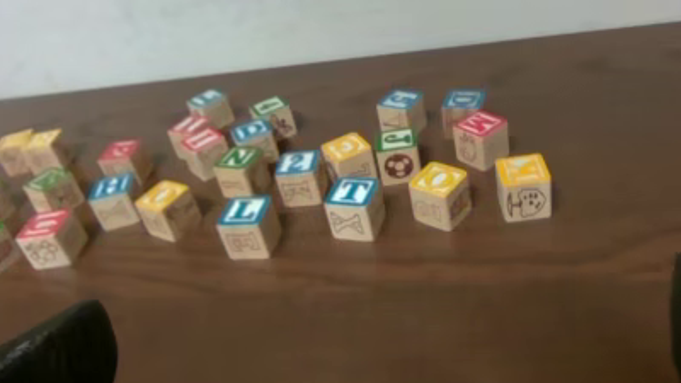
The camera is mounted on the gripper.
The block at (440, 188) lies to the gripper's right.
For the fingertips to be even with the block at (440, 188), the arm must advance 237 millimeters.
